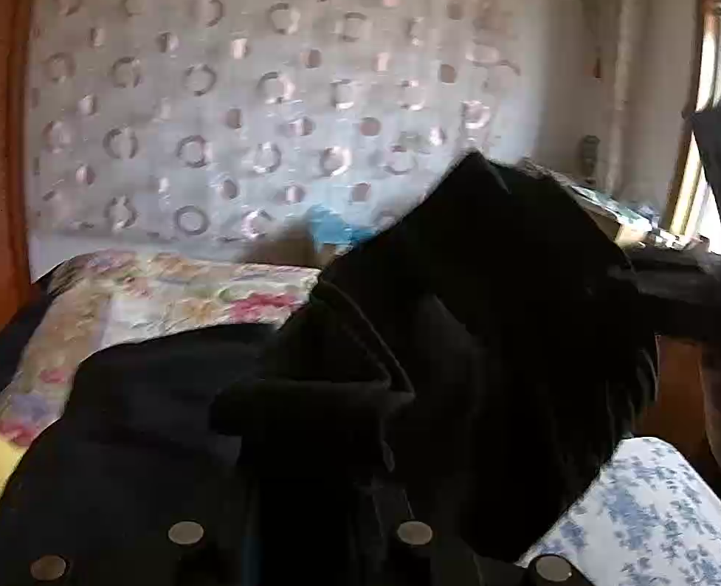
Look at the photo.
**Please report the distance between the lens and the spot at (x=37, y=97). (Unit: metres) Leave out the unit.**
1.40

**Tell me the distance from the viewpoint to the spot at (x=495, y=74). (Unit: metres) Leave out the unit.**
1.90

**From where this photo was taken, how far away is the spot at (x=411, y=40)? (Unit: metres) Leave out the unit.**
1.75

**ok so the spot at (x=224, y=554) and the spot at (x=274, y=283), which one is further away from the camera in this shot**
spot at (x=274, y=283)

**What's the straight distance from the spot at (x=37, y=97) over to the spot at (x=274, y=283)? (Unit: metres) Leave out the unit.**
1.33

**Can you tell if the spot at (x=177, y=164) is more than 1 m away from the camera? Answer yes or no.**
yes

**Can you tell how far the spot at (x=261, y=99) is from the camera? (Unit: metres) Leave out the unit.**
1.70

